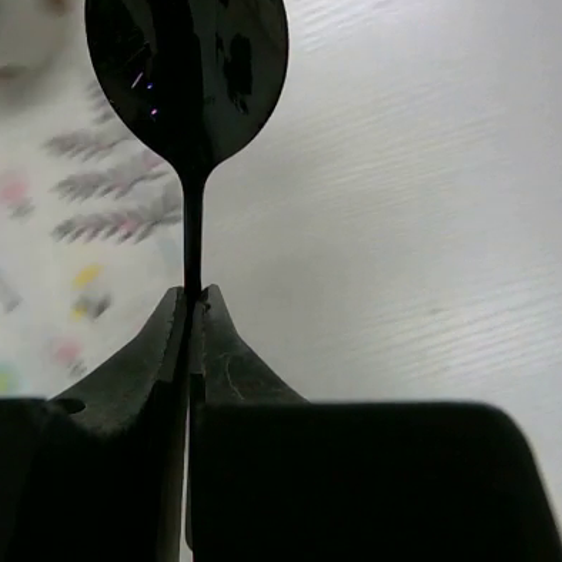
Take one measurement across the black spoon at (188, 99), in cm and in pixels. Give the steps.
Actual size ~ 3.7 cm
Endpoints: (127, 125), (287, 60)
Size in pixels = sqrt((287 - 127)**2 + (125 - 60)**2) = 173 px
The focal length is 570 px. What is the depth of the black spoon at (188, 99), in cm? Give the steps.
Depth = focal length * actual size / size in pixels = 570 * 3.7 / 173 = 12.2 cm
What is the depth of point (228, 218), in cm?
30.0
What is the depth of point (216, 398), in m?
0.077
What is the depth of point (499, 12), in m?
0.267
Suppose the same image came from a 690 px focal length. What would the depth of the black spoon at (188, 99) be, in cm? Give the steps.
Depth = focal length * actual size / size in pixels = 690 * 3.7 / 173 = 14.8 cm
